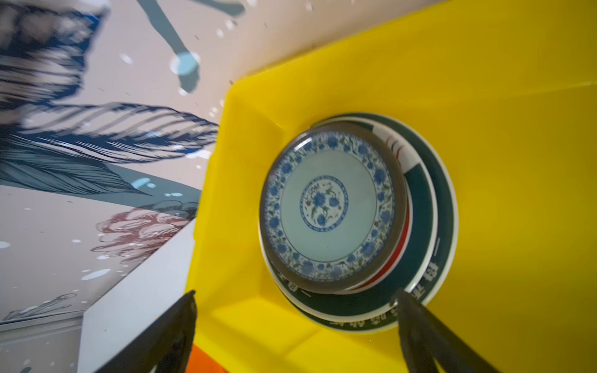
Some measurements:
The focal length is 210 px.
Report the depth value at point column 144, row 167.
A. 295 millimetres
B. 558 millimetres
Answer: A
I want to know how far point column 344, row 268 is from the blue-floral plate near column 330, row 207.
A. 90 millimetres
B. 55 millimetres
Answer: B
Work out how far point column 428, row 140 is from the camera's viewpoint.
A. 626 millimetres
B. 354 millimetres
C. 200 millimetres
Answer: C
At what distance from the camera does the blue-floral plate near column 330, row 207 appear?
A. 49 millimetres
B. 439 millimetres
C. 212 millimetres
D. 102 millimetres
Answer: C
